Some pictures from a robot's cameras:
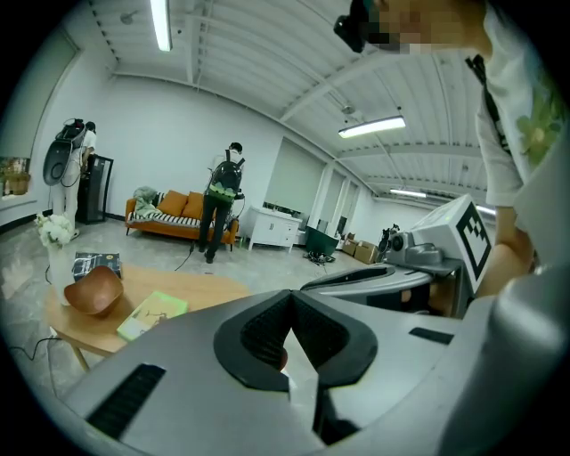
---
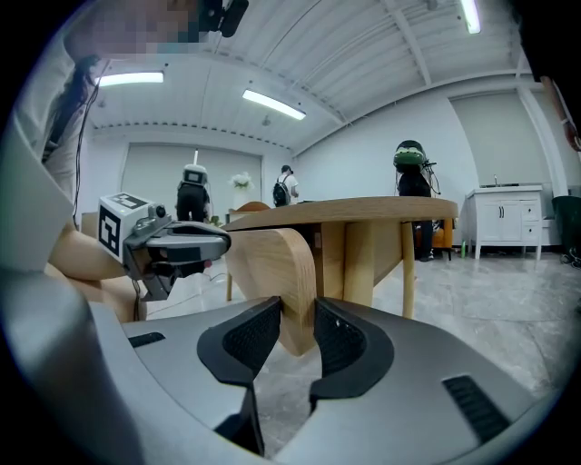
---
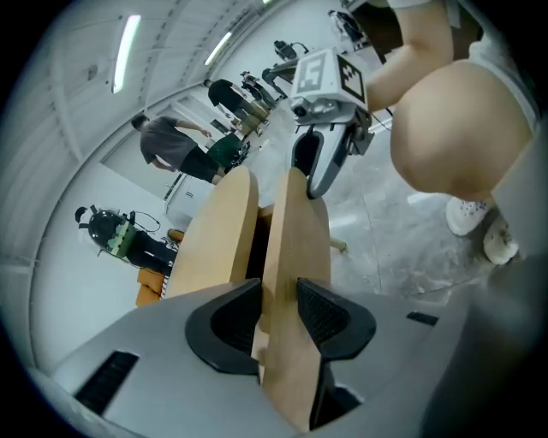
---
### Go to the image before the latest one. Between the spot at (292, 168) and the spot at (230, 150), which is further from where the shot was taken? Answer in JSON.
{"estimate": "spot at (292, 168)"}

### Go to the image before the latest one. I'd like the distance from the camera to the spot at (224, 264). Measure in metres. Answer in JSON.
{"estimate_m": 1.70}

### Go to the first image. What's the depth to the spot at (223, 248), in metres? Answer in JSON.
{"estimate_m": 2.06}

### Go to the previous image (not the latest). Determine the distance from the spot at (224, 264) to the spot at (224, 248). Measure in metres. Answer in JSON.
{"estimate_m": 1.84}

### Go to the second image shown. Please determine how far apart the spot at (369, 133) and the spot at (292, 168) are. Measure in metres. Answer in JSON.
{"estimate_m": 2.40}

